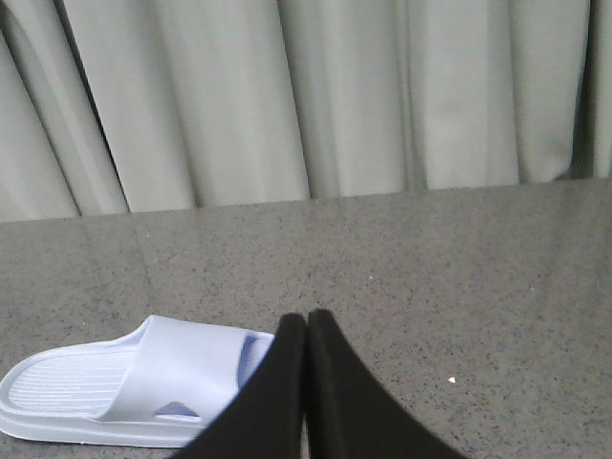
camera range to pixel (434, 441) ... 0.06 metres
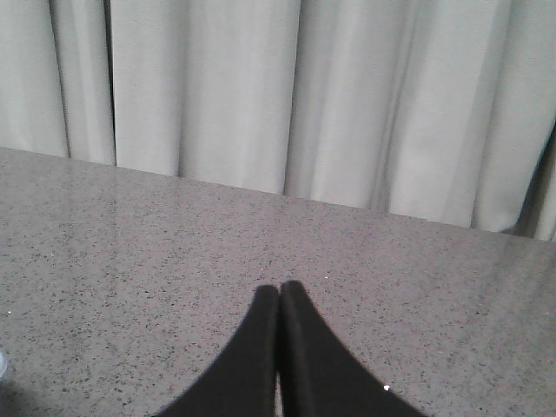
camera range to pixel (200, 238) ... 0.51 metres
